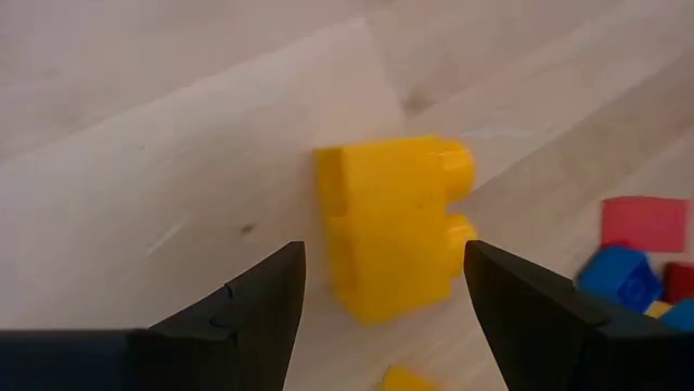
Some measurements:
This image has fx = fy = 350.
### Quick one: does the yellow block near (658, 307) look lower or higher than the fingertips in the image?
lower

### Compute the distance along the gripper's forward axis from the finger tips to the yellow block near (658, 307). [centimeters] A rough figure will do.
7 centimeters

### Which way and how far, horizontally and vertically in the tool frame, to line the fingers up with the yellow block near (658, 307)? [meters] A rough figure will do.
right 0.17 meters, down 0.07 meters

